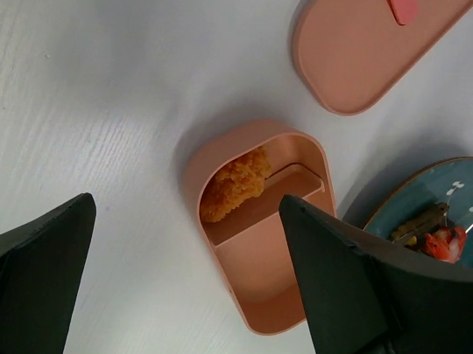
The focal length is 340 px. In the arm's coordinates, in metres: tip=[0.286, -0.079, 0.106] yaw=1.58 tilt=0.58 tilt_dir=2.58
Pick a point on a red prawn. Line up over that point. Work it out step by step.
Red prawn: pixel (442, 246)
Where the gripper would land: (144, 137)
Offset right in the image ≈ 0.304 m
Offset up in the image ≈ -0.142 m
Image right, in the arm's axes = (cos(yaw), sin(yaw)) = (cos(1.58), sin(1.58)) = (-0.009, 1.000)
Image up, in the arm's axes = (-sin(yaw), cos(yaw)) = (-1.000, -0.009)
Move = offset right × image right + offset up × image up = 0.304 × (-0.009, 1.000) + (-0.142) × (-1.000, -0.009) = (0.139, 0.305) m
Target = tip + move = (0.286, -0.079) + (0.139, 0.305) = (0.425, 0.226) m
Length of the move = √(0.139² + 0.305²) = 0.335 m
Lined up before moving (within 0.02 m)? 0.335 ≥ 0.02, so no
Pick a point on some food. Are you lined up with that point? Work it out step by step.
Food: pixel (238, 182)
Where the gripper would land: (144, 137)
Offset right in the image ≈ 0.055 m
Offset up in the image ≈ -0.026 m
Image right, in the arm's axes = (cos(yaw), sin(yaw)) = (cos(1.58), sin(1.58)) = (-0.009, 1.000)
Image up, in the arm's axes = (-sin(yaw), cos(yaw)) = (-1.000, -0.009)
Move = offset right × image right + offset up × image up = 0.055 × (-0.009, 1.000) + (-0.026) × (-1.000, -0.009) = (0.026, 0.055) m
Target = tip + move = (0.286, -0.079) + (0.026, 0.055) = (0.312, -0.024) m
Length of the move = √(0.026² + 0.055²) = 0.061 m
Lined up (within 0.02 m)? 0.061 ≥ 0.02, so no
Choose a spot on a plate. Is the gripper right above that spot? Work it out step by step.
Plate: pixel (444, 182)
Where the gripper would land: (144, 137)
Offset right in the image ≈ 0.296 m
Offset up in the image ≈ -0.072 m
Image right, in the arm's axes = (cos(yaw), sin(yaw)) = (cos(1.58), sin(1.58)) = (-0.009, 1.000)
Image up, in the arm's axes = (-sin(yaw), cos(yaw)) = (-1.000, -0.009)
Move = offset right × image right + offset up × image up = 0.296 × (-0.009, 1.000) + (-0.072) × (-1.000, -0.009) = (0.069, 0.297) m
Target = tip + move = (0.286, -0.079) + (0.069, 0.297) = (0.355, 0.218) m
Length of the move = √(0.069² + 0.297²) = 0.305 m
Lined up (within 0.02 m)? 0.305 ≥ 0.02, so no
